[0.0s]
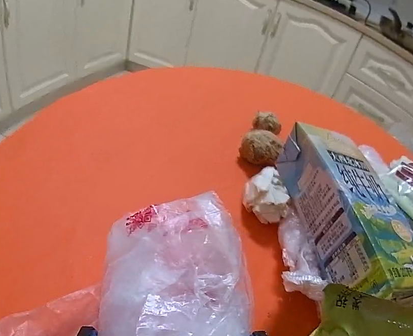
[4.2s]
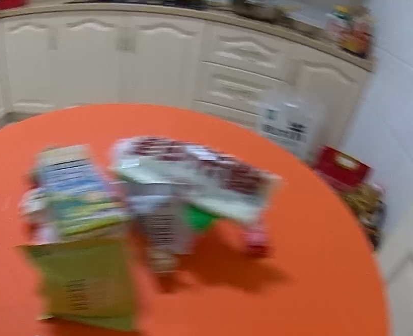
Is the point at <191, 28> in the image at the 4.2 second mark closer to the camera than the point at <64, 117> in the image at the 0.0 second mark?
no

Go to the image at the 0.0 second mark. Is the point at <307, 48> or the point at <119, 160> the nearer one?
the point at <119, 160>

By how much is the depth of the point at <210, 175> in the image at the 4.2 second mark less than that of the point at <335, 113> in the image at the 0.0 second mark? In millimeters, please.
123 mm

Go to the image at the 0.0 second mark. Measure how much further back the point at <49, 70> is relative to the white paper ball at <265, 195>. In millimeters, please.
1243 mm

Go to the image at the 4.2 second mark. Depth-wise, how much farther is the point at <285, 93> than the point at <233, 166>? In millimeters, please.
1300 mm

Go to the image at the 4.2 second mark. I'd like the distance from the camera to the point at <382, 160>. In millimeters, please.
1195 mm

